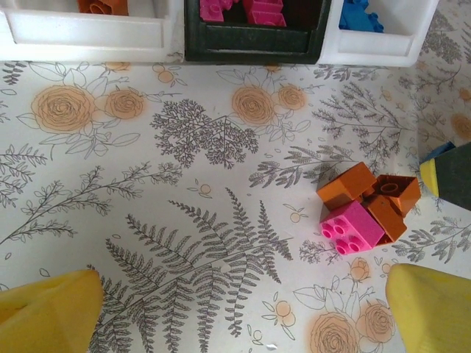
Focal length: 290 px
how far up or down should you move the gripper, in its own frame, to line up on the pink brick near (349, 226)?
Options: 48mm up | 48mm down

48mm down

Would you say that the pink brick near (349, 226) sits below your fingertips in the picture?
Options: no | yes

no

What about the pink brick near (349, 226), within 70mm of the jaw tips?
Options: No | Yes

No

